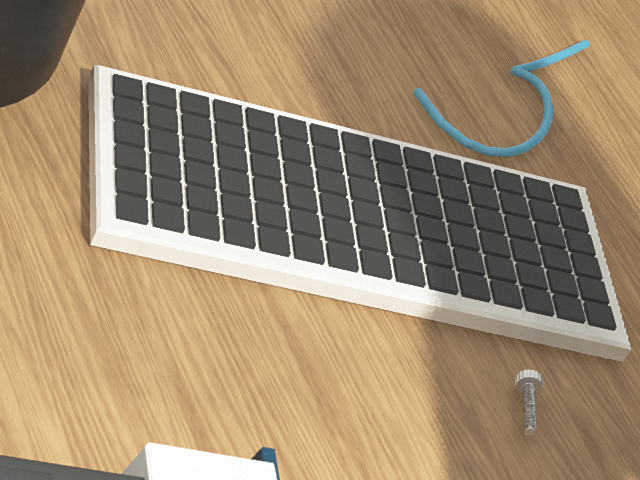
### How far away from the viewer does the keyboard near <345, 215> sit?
1026 mm.

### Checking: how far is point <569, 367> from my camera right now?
1035 mm.

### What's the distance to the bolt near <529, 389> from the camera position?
995 mm.

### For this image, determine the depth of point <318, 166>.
1049 mm.

